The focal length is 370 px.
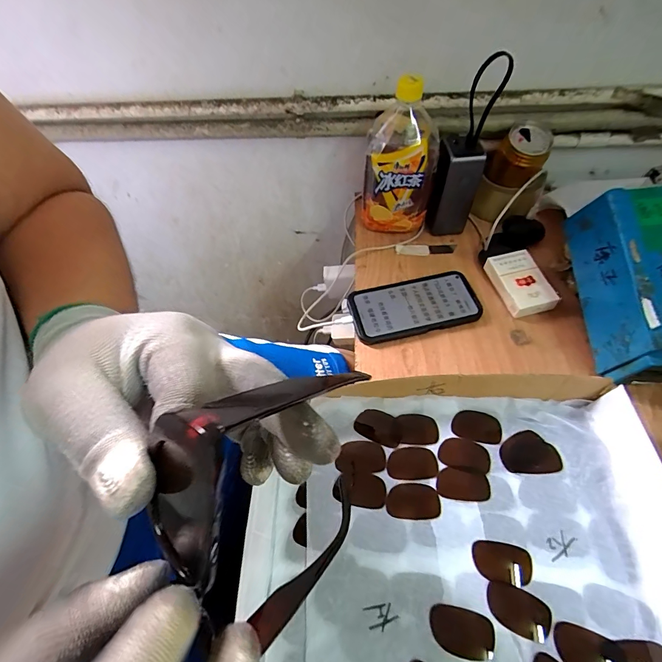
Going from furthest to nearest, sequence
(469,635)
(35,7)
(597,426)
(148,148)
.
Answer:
(148,148) > (35,7) > (597,426) > (469,635)

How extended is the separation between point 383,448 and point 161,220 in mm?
594

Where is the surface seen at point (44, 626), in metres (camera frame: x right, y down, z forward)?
(-0.098, 0.101, 0.126)

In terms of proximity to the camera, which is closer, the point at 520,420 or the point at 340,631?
the point at 340,631

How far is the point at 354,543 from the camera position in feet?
1.109

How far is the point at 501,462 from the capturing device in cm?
37.4

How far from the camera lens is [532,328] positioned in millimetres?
476

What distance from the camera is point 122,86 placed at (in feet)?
1.667

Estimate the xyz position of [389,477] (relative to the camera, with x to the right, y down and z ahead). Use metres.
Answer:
(0.057, 0.145, 0.368)

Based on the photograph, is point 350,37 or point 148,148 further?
point 148,148

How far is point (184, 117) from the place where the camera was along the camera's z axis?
1.742 ft

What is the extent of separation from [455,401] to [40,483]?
354 mm

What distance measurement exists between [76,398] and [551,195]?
0.678 meters

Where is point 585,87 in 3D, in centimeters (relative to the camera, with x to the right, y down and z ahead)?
(35.6, -34.0, 51.8)

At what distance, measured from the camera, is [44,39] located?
471 millimetres

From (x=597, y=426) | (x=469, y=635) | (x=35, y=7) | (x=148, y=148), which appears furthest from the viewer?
(x=148, y=148)

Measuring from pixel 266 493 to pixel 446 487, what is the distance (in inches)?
6.91

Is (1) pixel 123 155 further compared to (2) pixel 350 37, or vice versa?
(1) pixel 123 155

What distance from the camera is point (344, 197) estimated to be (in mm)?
652

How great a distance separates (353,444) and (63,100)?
2.014 ft

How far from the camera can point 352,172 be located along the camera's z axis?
1.961 ft

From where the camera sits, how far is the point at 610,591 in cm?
31.4

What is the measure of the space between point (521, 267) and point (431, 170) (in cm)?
17.7
